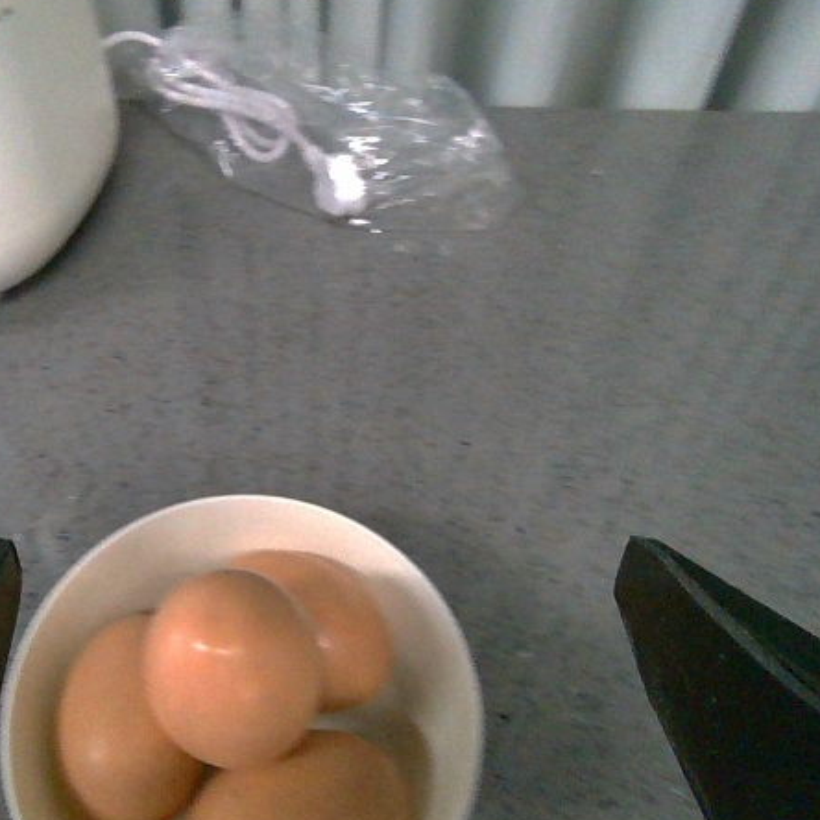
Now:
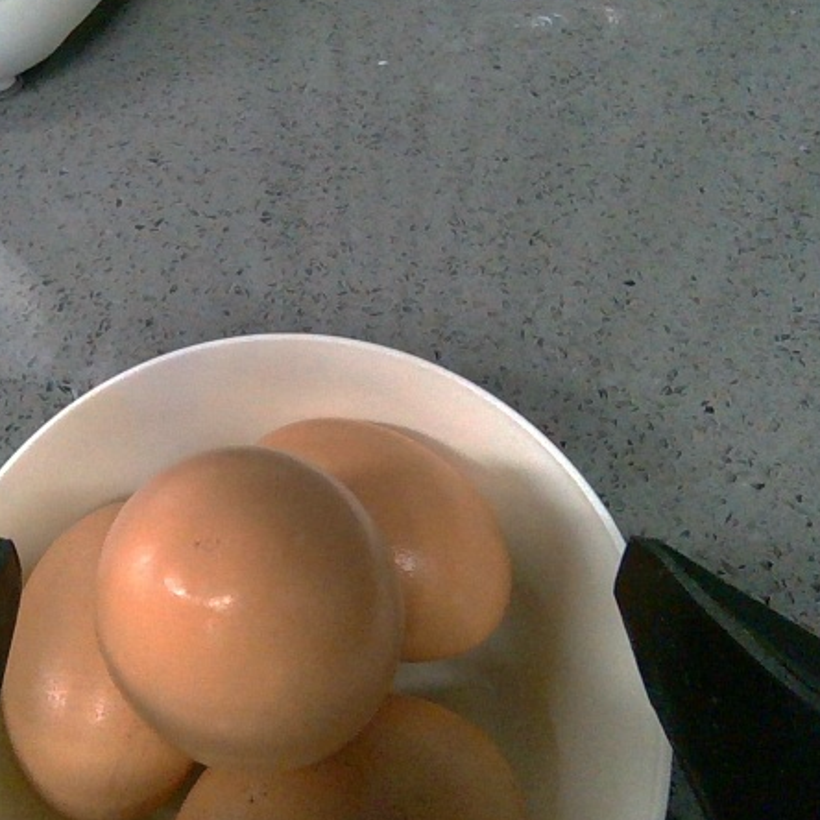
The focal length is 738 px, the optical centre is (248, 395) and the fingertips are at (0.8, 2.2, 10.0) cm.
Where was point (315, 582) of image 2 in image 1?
[278, 641]
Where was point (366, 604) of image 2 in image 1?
[306, 662]
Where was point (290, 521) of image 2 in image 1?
[263, 607]
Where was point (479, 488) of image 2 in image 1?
[368, 593]
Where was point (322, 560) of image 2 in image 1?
[282, 632]
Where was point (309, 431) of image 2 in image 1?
[260, 558]
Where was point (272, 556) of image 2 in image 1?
[255, 627]
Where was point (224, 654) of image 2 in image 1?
[229, 682]
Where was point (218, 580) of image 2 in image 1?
[226, 639]
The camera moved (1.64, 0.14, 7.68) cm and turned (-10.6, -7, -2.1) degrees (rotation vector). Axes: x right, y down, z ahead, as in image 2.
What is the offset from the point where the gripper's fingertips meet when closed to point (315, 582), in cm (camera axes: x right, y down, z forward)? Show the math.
Same point in image 1: (278, 641)
Lens distortion: small
With the camera's turn undone = (278, 641) rotated by (10.6, 7, 2.1) degrees = (360, 501)
Shift in y = 501 − 582 = -81 px
Pixels from centre = 501 − 395 = 106 px
Depth = (focal length × move down − pixels from centre × move ahead) / shift = (738 × 0.14 − 106 × 7.68) / (-81) = (103.32 − 814.08) / (-81) = -710.76 / (-81) = 8.8 cm
Right of the camera = (x − centre x) × depth / focal length = (315 − 248) × 8.8 / 738 = 0.8 cm
Down from the camera = (y − centre y) × depth / focal length = (582 − 395) × 8.8 / 738 = 2.2 cm
From the fingertips = (right, down, depth) − fingertips = (0.8, 2.2, 8.8) − (0.8, 2.2, 10.0) = (0.0, 0.0, -1.2) cm
Would the fingertips close on that exact spot? yes
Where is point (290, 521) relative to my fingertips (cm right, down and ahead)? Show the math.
Same point in image 1: (263, 607)
Lens distortion: small
With the camera's turn undone = (263, 607) rotated by (10.6, 7, 2.1) degrees = (347, 468)
Shift in x = 347 − 290 = 57 px
Pixels from centre = 347 − 248 = 99 px
Depth = (focal length × move right − pixels from centre × move ahead) / shift = (738 × 1.64 − 99 × 7.68) / 57 = (1210.32 − 760.32) / 57 = 450 / 57 = 7.9 cm
Right of the camera = (x − centre x) × depth / focal length = (290 − 248) × 7.9 / 738 = 0.4 cm
Down from the camera = (y − centre y) × depth / focal length = (521 − 395) × 7.9 / 738 = 1.3 cm
From the fingertips = (right, down, depth) − fingertips = (0.4, 1.3, 7.9) − (0.8, 2.2, 10.0) = (-0.4, -0.9, -2.1) cm
Would the fingertips close on that exact spot? no
